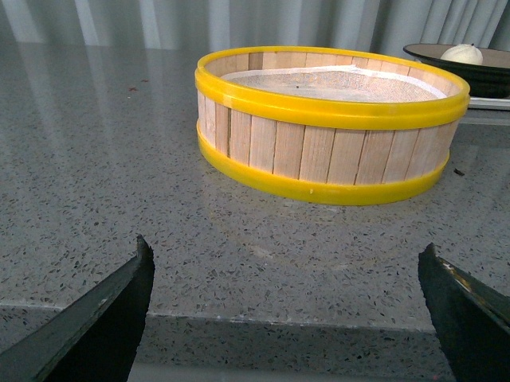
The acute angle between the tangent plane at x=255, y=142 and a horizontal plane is 89 deg.
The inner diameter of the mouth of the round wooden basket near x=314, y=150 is 0.22 m.
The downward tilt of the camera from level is 32 deg.
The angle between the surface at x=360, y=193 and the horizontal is 88 deg.
